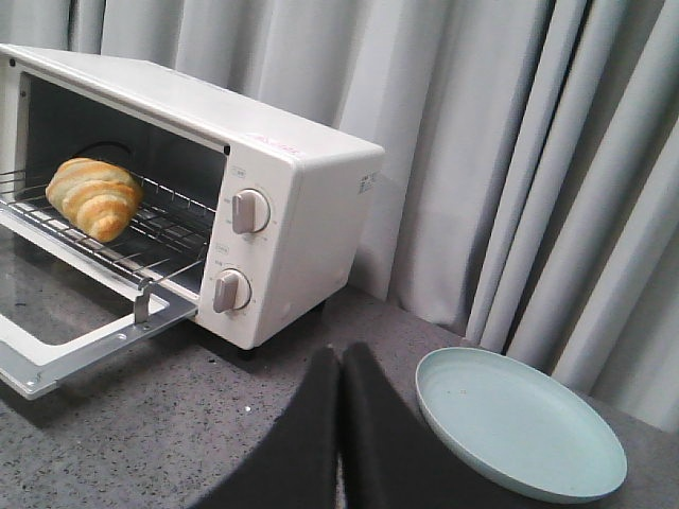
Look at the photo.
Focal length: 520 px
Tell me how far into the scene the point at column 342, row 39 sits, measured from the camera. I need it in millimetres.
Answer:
roughly 684 millimetres
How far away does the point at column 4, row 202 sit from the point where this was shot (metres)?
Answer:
roughly 0.557 metres
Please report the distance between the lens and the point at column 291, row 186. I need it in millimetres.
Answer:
roughly 419 millimetres
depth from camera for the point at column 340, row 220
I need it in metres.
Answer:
roughly 0.535 metres
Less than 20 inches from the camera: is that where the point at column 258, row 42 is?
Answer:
nope
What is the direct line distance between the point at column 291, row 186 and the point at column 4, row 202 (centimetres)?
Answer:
roughly 34.6 centimetres
